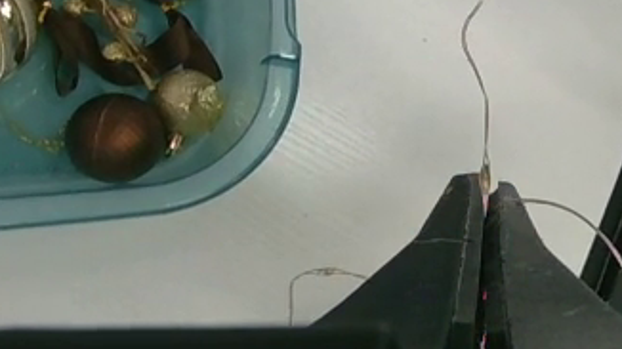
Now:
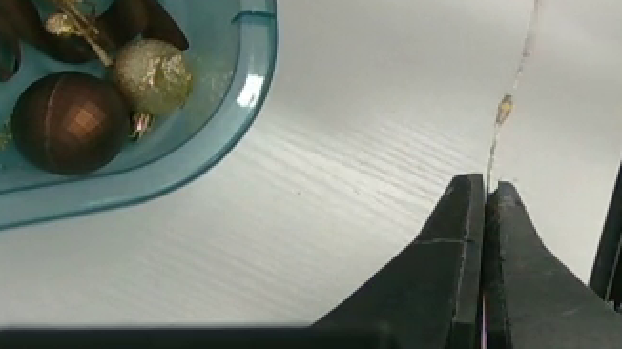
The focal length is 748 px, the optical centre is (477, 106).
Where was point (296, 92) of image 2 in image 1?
[312, 128]
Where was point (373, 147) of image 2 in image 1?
[376, 180]
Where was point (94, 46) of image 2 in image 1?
[141, 72]
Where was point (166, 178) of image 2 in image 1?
[193, 193]
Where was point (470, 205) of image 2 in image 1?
on the gripper
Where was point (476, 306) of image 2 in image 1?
on the gripper
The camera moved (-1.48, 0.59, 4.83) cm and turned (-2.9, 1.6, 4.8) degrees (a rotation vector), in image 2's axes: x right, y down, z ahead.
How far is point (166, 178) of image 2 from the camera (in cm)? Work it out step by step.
Same point in image 1: (193, 193)
Lens distortion: small
Without the rotation = (193, 193) rotated by (2.9, -1.6, -4.8) degrees = (177, 180)
Disparity in x = 177 - 166 = 11 px
Pixels from centre = 177 - 477 = -300 px
Depth = (focal length * move right - pixels from centre * move ahead) / disparity = (748 * (-1.48) - (-300) * 4.83) / 11 = (-1107.04 - (-1449)) / 11 = 341.96 / 11 = 31.1 cm
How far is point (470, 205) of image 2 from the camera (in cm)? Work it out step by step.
Same point in image 1: it moves with the camera, so can't triangulate
Depth ~ 12.8 cm
